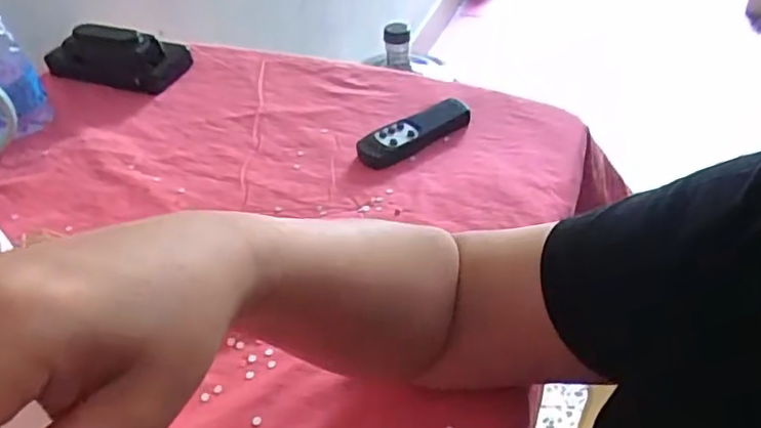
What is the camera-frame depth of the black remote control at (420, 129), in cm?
57.7
